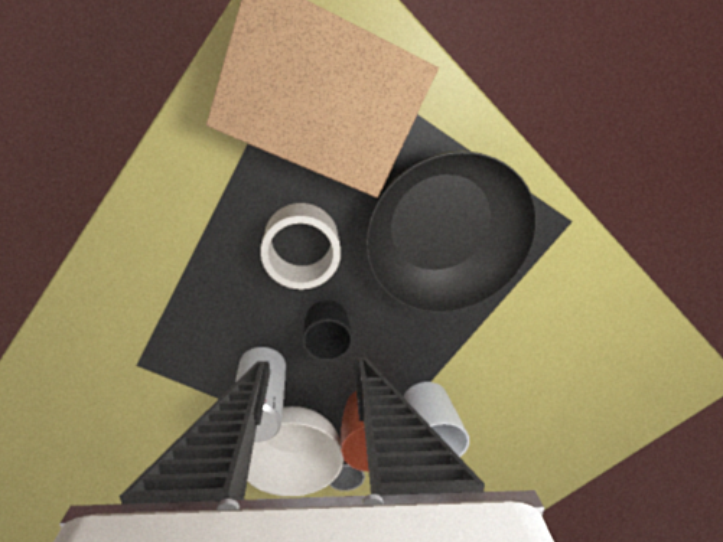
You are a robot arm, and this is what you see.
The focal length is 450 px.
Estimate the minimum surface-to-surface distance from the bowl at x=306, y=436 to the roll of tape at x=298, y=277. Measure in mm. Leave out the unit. 204
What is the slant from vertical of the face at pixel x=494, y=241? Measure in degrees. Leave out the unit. 53
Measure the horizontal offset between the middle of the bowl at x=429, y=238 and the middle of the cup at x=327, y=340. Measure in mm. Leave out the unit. 197
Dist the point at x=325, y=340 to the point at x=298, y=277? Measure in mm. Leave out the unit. 114
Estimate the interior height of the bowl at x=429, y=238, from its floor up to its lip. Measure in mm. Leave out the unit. 48
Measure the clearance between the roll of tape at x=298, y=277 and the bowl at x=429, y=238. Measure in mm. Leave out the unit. 31
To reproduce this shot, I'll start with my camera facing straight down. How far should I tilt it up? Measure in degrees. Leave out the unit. 26
